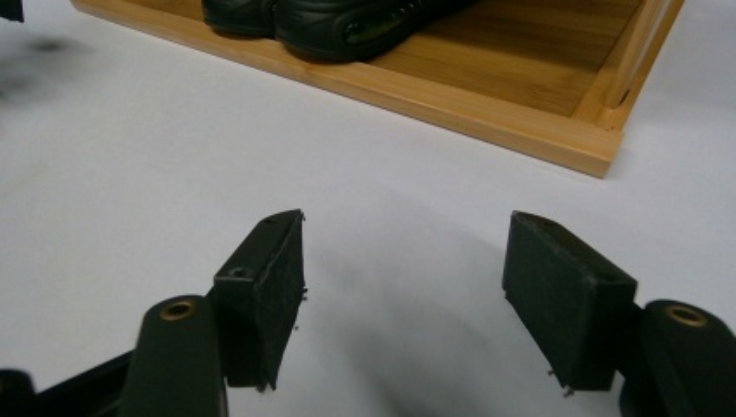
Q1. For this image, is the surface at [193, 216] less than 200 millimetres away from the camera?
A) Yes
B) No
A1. A

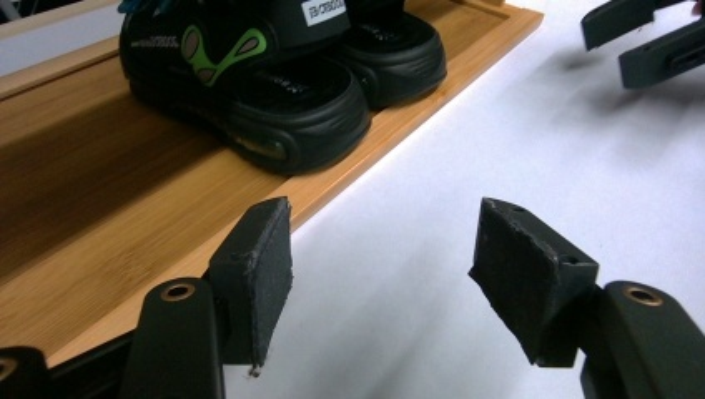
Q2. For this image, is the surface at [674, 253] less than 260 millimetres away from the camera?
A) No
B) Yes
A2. B

